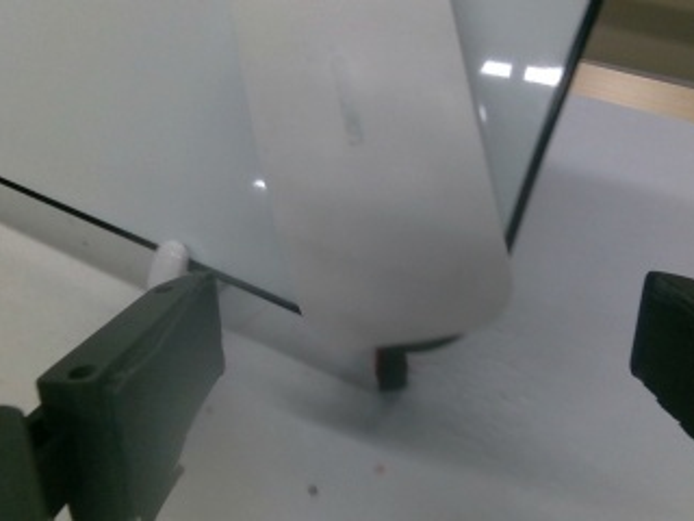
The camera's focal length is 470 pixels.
Question: Q: distance between the eraser @ 380,205 and the whiteboard @ 68,120?
Answer: The real-world distance between the eraser @ 380,205 and the whiteboard @ 68,120 is approximately 13.9 cm.

Question: What distance separates the whiteboard @ 68,120 from the camera?
Answer: From the lens, the whiteboard @ 68,120 is about 19.1 cm away.

Question: Under 30 cm from the camera, the eraser @ 380,205?
Answer: yes

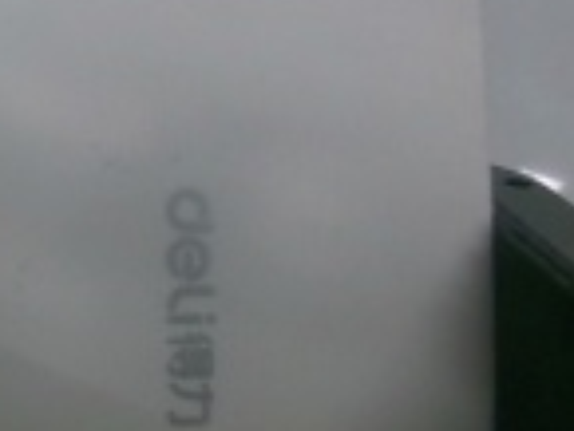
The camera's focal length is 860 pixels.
Question: Q: distance between the pale eraser @ 184,207 and the spot at pixel 362,421?
Answer: The real-world distance between the pale eraser @ 184,207 and the spot at pixel 362,421 is approximately 2.7 cm.

Question: What distance separates the pale eraser @ 184,207 from the camera?
Answer: From the lens, the pale eraser @ 184,207 is about 8.4 cm away.

Question: Under 10 cm from the camera, the spot at pixel 279,251?
Answer: yes

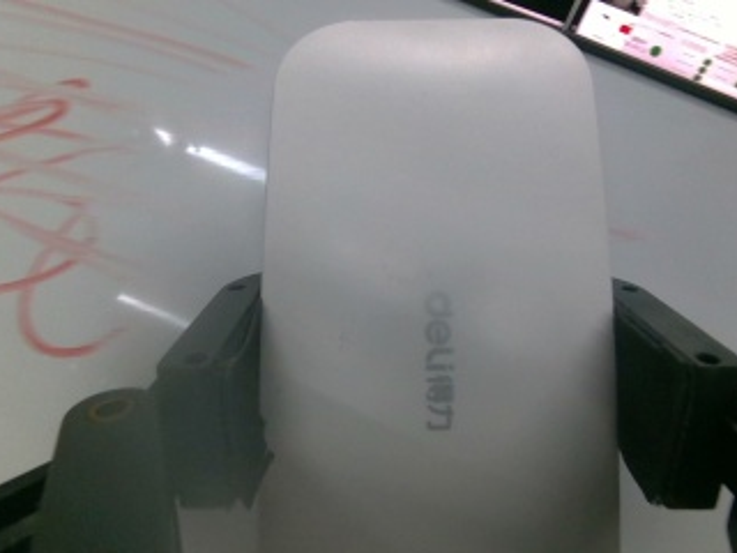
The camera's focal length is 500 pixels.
Question: Q: distance between the eraser @ 431,286 and the spot at pixel 160,28?
Answer: The real-world distance between the eraser @ 431,286 and the spot at pixel 160,28 is approximately 10.3 cm.

Question: What distance separates the eraser @ 431,286 from the camera?
Answer: From the lens, the eraser @ 431,286 is about 8.4 cm away.

Question: Under 6 cm from the camera, the red scribble @ 1,173?
Answer: no

